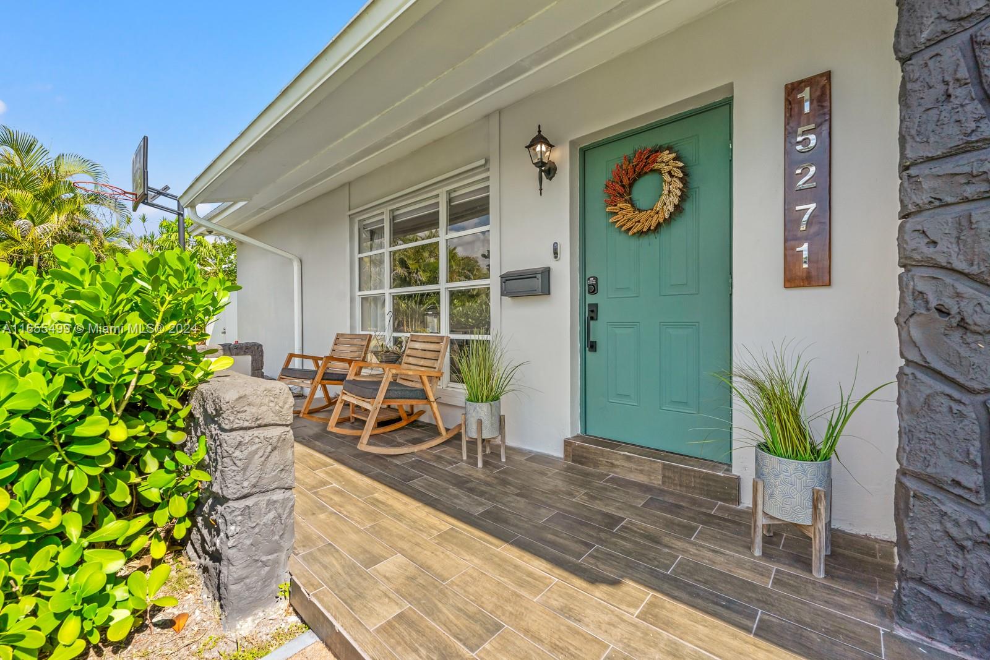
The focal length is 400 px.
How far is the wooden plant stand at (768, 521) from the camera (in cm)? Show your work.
Edge pixels: (816, 487), (817, 578)
Real span: about 33.8 cm
Apparent span = sqrt((817 - 816)^2 + (578 - 487)^2) = 91 px
Distance from the camera = focal length * real span / apparent span = 400 * 33.8 / 91 = 148.6 cm
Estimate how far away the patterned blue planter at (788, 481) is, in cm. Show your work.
Edge pixels: (756, 447), (809, 524)
Real span: about 36.6 cm
Apparent span = sqrt((809 - 756)^2 + (524 - 447)^2) = 93 px
Distance from the camera = focal length * real span / apparent span = 400 * 36.6 / 93 = 157.4 cm
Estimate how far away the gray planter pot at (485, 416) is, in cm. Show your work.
Edge pixels: (485, 402), (485, 439)
Real span: about 25.9 cm
Apparent span = 439 - 402 = 37 px
Distance from the camera = focal length * real span / apparent span = 400 * 25.9 / 37 = 280.0 cm
